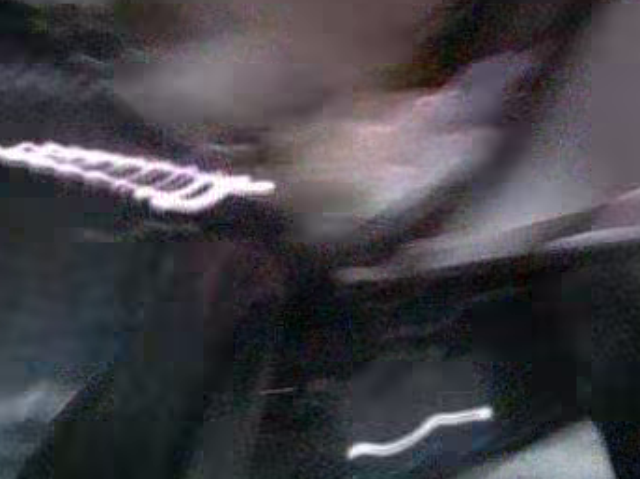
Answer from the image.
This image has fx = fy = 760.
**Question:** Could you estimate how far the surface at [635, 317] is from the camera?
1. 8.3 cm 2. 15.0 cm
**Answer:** 1

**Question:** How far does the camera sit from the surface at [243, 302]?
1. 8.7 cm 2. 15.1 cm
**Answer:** 1

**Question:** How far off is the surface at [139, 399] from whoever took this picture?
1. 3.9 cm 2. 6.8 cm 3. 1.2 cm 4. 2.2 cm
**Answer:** 2

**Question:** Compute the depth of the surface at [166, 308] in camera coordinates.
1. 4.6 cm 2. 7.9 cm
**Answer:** 2

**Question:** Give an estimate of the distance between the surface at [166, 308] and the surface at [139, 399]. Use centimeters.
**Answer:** 1.3 cm

